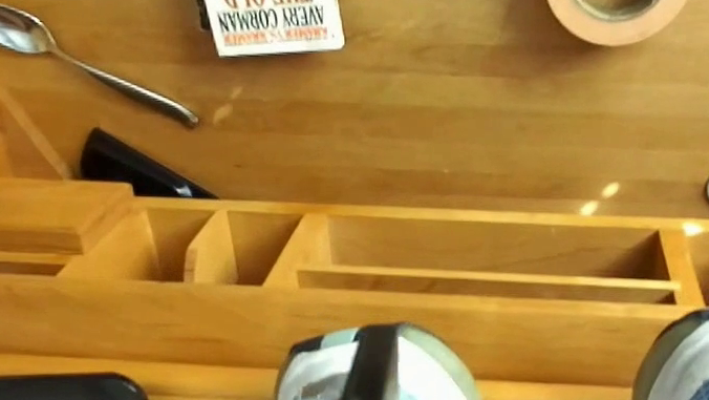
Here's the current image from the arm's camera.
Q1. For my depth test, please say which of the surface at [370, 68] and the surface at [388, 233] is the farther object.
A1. The surface at [370, 68]

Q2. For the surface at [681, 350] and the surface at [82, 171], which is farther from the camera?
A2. The surface at [82, 171]

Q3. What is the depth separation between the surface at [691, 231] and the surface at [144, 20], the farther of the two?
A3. Around 19.2 cm

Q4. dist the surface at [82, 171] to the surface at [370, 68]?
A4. Around 31.0 cm

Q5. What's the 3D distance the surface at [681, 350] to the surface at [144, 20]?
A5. Around 59.8 cm

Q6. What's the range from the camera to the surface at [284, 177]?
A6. Around 78.3 cm

